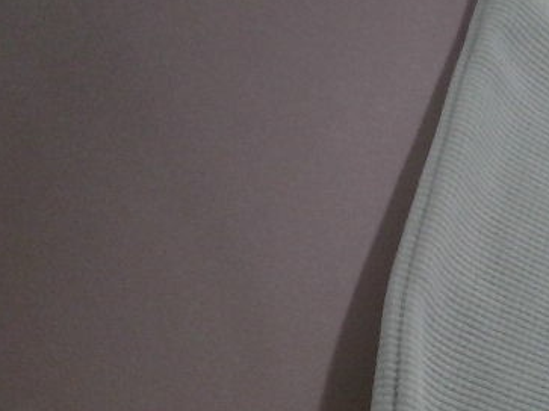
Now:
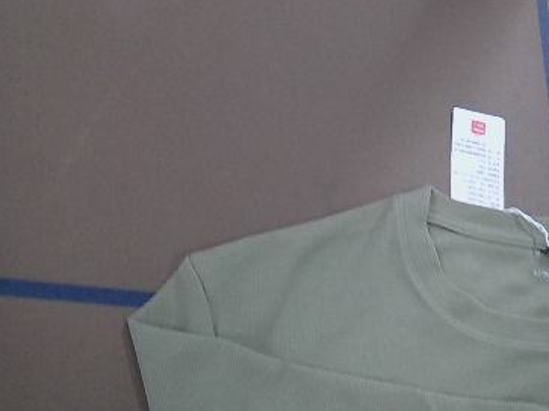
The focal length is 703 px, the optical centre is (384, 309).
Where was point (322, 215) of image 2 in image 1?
out of view
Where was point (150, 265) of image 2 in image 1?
out of view
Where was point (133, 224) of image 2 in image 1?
out of view
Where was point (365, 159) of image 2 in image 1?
out of view
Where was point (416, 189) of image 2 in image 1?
out of view
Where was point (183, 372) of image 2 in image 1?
out of view
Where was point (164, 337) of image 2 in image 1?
out of view
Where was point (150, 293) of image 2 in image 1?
out of view
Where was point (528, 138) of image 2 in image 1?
out of view
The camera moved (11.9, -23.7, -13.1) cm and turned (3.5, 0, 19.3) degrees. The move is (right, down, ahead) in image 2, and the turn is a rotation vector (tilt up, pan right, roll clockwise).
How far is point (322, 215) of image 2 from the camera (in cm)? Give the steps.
Same point in image 1: out of view, so can't triangulate
Depth ~ 44.9 cm
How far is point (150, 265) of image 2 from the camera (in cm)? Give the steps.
Same point in image 1: out of view, so can't triangulate
Depth ~ 40.7 cm
